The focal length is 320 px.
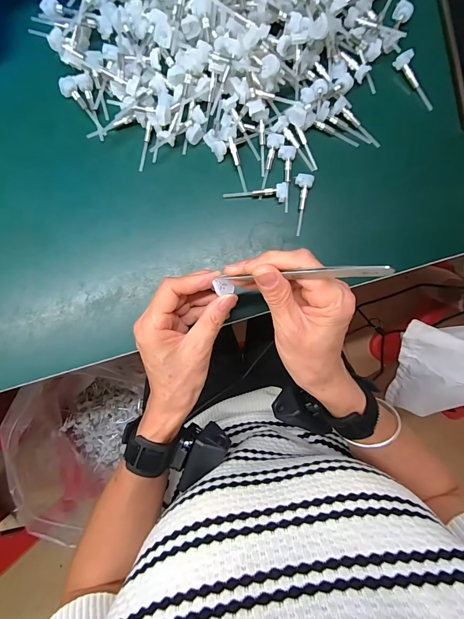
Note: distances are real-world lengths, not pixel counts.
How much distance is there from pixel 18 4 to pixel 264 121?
0.287m

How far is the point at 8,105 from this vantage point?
34.8 cm

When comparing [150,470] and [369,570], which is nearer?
[369,570]

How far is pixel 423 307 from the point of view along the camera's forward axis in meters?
0.908

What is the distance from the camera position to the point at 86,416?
2.762 feet

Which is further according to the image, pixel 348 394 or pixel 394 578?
pixel 348 394

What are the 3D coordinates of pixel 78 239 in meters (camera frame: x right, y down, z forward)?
(-0.163, -0.074, 0.344)

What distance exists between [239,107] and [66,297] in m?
0.265

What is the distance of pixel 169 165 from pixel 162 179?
1.6 cm

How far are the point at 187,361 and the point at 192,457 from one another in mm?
101

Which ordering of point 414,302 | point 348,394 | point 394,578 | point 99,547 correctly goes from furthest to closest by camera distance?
point 414,302 > point 99,547 > point 348,394 > point 394,578

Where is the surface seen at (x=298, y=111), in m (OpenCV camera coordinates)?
(0.067, -0.200, 0.327)

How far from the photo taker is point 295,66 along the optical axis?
326 mm

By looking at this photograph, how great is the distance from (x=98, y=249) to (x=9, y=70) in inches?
8.55

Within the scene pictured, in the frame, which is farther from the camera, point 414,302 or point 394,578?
point 414,302

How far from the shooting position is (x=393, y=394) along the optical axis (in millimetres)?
650

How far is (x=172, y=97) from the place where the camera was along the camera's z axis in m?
0.334

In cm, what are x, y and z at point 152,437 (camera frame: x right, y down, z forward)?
(-6.9, 11.2, 28.3)

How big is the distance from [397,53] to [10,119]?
1.381ft

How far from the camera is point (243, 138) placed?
0.343 m

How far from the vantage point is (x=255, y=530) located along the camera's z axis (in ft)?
0.764

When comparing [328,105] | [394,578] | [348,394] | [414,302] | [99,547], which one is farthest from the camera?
[414,302]

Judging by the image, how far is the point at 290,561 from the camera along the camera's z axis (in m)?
0.212
